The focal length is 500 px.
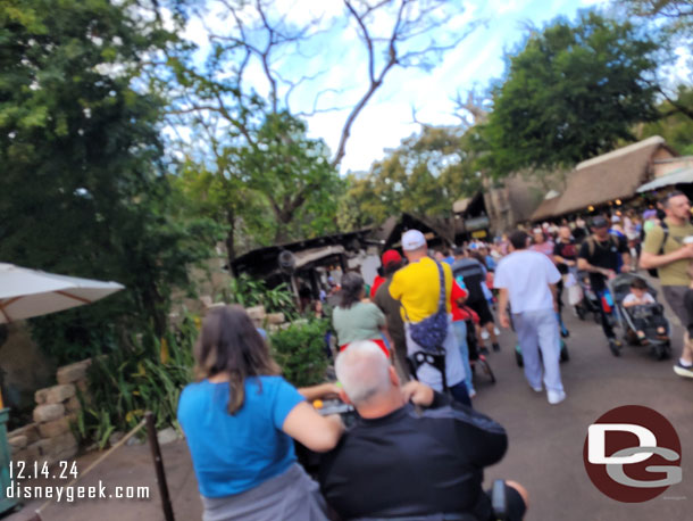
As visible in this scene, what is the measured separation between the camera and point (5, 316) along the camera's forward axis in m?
6.29

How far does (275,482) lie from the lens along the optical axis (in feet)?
6.89

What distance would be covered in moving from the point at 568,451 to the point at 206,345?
332cm

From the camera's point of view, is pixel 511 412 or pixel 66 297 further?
pixel 66 297

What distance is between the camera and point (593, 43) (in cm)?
2480

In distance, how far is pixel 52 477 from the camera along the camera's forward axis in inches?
244

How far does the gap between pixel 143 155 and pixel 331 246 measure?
31.2 ft

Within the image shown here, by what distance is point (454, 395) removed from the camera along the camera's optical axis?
475cm

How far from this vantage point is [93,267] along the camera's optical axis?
8.02m

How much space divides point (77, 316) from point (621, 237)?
846cm

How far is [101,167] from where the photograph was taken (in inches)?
311

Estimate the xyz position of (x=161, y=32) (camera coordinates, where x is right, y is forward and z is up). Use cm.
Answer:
(-315, 853, 388)

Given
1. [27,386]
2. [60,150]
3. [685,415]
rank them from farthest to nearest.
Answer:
[27,386] → [60,150] → [685,415]

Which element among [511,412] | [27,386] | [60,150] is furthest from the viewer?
[27,386]

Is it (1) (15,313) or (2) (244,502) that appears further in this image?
(1) (15,313)

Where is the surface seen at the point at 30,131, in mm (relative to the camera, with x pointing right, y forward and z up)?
(-4351, 6883, 1773)

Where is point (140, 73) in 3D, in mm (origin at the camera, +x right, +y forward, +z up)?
(-3309, 8031, 2999)

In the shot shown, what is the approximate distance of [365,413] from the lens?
1988 millimetres

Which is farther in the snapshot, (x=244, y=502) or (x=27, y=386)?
(x=27, y=386)

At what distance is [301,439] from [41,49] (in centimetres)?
778

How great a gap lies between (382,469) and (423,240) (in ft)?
10.1

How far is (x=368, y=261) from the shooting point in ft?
60.1

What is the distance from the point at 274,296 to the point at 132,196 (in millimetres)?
3515
